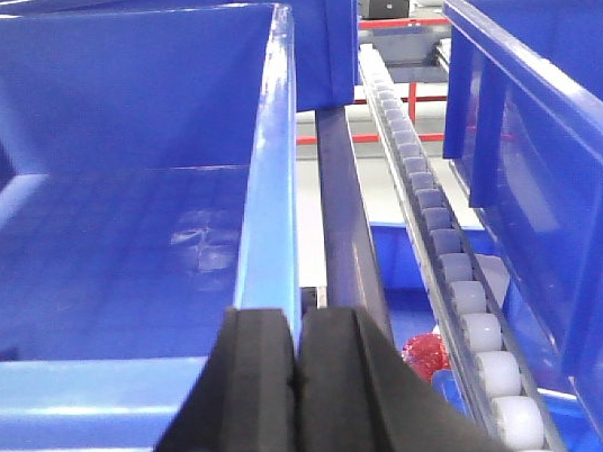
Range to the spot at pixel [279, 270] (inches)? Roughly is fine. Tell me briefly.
The spot at pixel [279, 270] sits 7in from the camera.

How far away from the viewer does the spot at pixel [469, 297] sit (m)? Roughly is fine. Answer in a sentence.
The range from the camera to the spot at pixel [469, 297] is 0.43m.

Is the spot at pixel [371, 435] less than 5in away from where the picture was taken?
yes

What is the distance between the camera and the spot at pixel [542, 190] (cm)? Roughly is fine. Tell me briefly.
The spot at pixel [542, 190] is at a depth of 37cm.

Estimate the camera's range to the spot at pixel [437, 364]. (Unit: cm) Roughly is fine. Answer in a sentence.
The camera is separated from the spot at pixel [437, 364] by 97cm.

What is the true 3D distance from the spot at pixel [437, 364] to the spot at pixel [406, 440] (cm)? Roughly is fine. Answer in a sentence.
Taking depth into account, the spot at pixel [437, 364] and the spot at pixel [406, 440] are 95cm apart.

